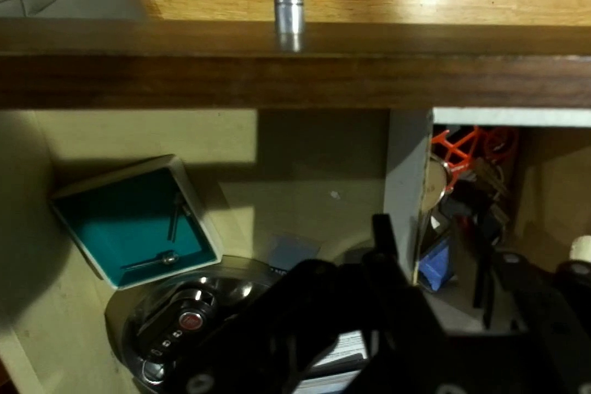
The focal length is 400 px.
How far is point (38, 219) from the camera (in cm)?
21.4
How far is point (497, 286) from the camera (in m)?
0.117
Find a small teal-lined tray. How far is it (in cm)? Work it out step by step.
Position in the image: (116, 211)
Opposite edges: (77, 244), (199, 206)
Size in the image = sqrt((199 - 77)^2 + (244 - 206)^2) = 128 px
Physical size ≈ 7.4 cm
Depth = focal length * physical size / size in the image = 400 * 7.4 / 128 = 23.1 cm
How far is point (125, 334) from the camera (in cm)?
27.6
